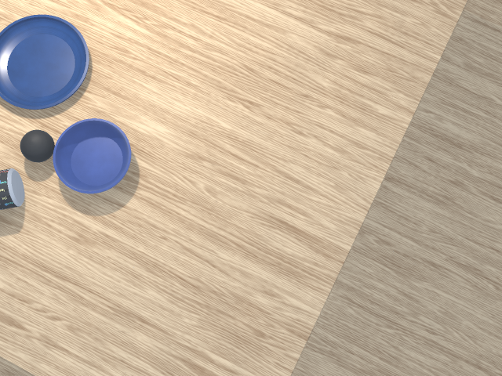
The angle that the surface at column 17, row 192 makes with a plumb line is 0 degrees.
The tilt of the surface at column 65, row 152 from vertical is 35 degrees.
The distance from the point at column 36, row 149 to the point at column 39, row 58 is 19.6 centimetres.
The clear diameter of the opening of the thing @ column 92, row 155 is 12.6 centimetres.
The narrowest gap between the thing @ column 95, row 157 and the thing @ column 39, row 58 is 5.7 centimetres.
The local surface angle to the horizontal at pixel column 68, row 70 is 0 degrees.
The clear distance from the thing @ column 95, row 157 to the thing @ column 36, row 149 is 0.5 centimetres.
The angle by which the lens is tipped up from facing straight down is 13 degrees.
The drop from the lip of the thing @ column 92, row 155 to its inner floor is 3.3 centimetres.
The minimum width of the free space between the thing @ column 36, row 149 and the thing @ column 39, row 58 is 4.3 centimetres.
